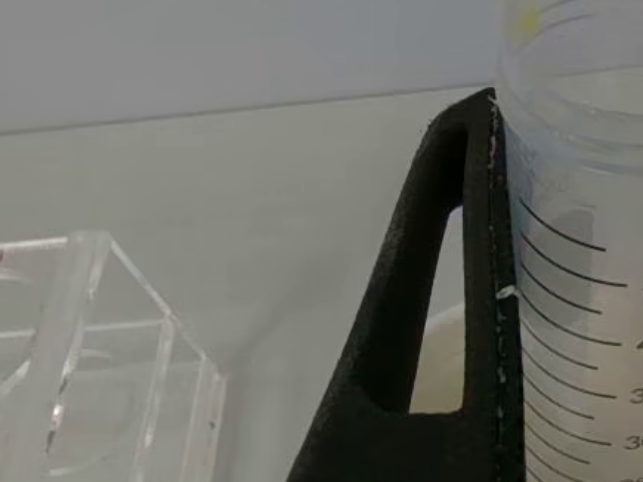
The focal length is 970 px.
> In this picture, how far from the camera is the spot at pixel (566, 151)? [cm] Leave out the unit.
10.2
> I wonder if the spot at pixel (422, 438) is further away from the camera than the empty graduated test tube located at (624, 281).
no
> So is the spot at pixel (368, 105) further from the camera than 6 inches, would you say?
yes
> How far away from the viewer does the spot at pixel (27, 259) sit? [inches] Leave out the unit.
9.2
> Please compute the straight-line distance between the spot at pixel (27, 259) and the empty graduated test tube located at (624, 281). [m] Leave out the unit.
0.158
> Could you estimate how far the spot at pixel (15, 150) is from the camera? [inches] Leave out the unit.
14.0
